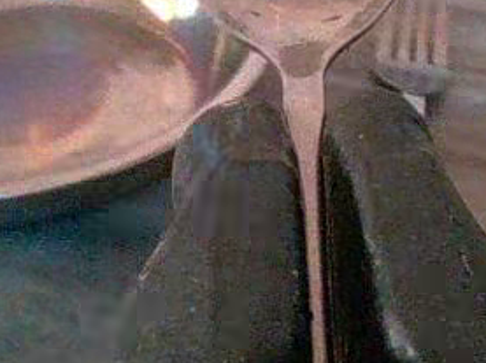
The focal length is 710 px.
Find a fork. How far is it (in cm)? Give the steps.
Pixel: (411, 42)
Edge pixels: (374, 46), (446, 46)
Apparent size = 446 - 374 = 72 px
Real size ≈ 2.2 cm
Depth = focal length × real size / apparent size = 710 × 2.2 / 72 = 21.7 cm
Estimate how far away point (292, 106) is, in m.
0.110
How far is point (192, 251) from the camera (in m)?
0.064
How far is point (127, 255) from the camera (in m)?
0.149
